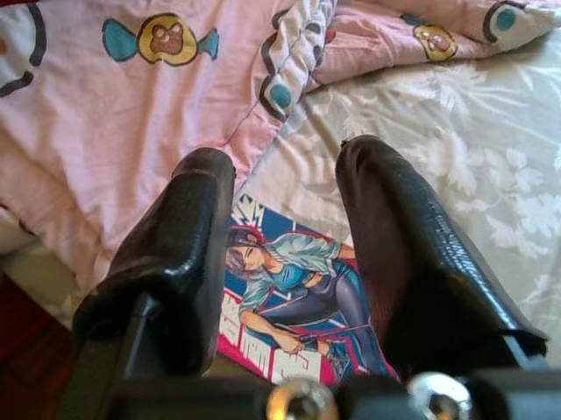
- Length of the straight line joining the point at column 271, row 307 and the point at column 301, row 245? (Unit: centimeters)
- That's roughly 7.1 cm.
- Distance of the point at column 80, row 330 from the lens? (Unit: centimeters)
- 6.4 cm.
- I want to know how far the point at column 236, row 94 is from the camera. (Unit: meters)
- 0.422 m.
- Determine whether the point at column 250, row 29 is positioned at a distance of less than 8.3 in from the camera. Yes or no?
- no
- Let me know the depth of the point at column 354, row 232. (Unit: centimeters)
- Roughly 9.3 cm from the viewpoint.
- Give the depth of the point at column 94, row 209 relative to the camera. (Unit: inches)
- Its depth is about 13.5 in.
